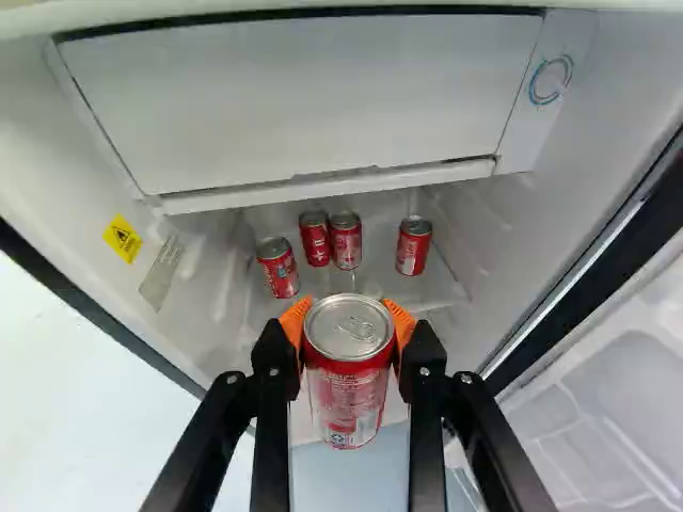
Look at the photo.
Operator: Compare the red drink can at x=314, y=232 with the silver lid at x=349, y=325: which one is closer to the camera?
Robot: silver lid
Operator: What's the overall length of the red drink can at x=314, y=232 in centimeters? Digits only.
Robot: 10.4
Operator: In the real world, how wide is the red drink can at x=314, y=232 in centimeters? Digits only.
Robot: 5.0
